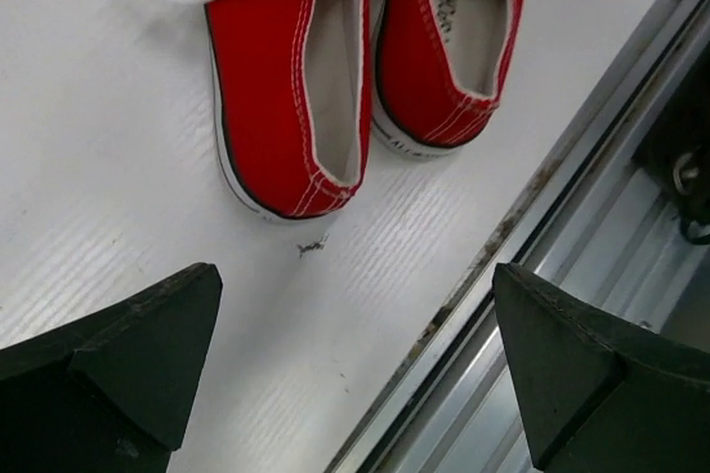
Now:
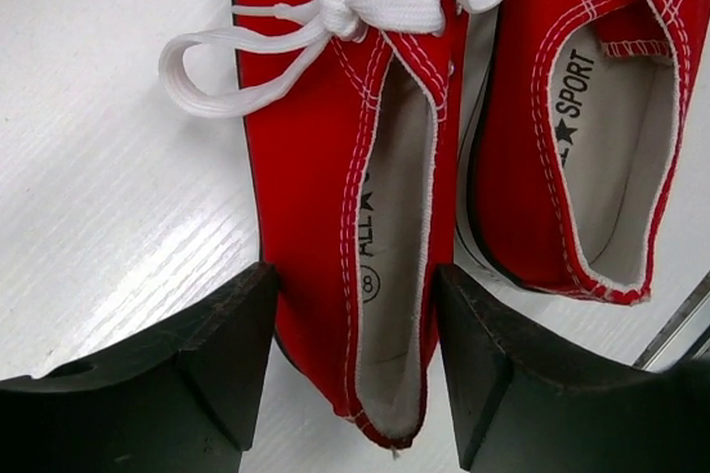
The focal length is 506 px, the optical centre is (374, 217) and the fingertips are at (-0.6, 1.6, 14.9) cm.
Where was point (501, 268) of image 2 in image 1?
[405, 129]
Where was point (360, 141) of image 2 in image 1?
[302, 15]
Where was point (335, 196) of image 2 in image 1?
[285, 55]
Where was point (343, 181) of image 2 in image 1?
[290, 44]
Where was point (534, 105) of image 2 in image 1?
out of view
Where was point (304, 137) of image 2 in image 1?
[260, 14]
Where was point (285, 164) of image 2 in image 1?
[244, 37]
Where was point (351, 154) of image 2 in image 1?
[295, 24]
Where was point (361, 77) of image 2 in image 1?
out of view
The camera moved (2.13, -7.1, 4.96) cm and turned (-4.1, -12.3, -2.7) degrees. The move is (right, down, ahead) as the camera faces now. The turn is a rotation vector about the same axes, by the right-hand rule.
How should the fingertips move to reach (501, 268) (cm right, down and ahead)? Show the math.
Match in image 1: (405, 129)
Lens distortion: small
Without the rotation = (405, 129) rotated by (4.1, 12.3, 2.7) degrees = (524, 91)
Parallax in y = 91 − 268 = -177 px
Pixels from centre = 91 − 217 = -126 px
Depth = (focal length × move down − pixels from centre × move ahead) / parallax = (506 × (-7.1) − (-126) × 4.96) / (-177) = (-3592.6 − (-624.96)) / (-177) = -2967.64 / (-177) = 16.8 cm
Right of the camera = (x − centre x) × depth / focal length = (501 − 374) × 16.8 / 506 = 4.2 cm
Down from the camera = (y − centre y) × depth / focal length = (268 − 217) × 16.8 / 506 = 1.7 cm
From the fingertips = (right, down, depth) − fingertips = (4.2, 1.7, 16.8) − (-0.6, 1.6, 14.9) = (4.8, 0.1, 1.9) cm
Between the fingers? maybe
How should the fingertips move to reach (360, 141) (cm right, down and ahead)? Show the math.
Match in image 1: (302, 15)
Lens distortion: small
Without the rotation = (302, 15) rotated by (4.1, 12.3, 2.7) degrees = (421, -28)
Parallax in y = -28 − 141 = -169 px
Pixels from centre = -28 − 217 = -245 px
Depth = (focal length × move down − pixels from centre × move ahead) / parallax = (506 × (-7.1) − (-245) × 4.96) / (-169) = (-3592.6 − (-1215.2)) / (-169) = -2377.4 / (-169) = 14.1 cm
Right of the camera = (x − centre x) × depth / focal length = (360 − 374) × 14.1 / 506 = -0.4 cm
Down from the camera = (y − centre y) × depth / focal length = (141 − 217) × 14.1 / 506 = -2.1 cm
From the fingertips = (right, down, depth) − fingertips = (-0.4, -2.1, 14.1) − (-0.6, 1.6, 14.9) = (0.2, -3.7, -0.8) cm
Between the fingers? no
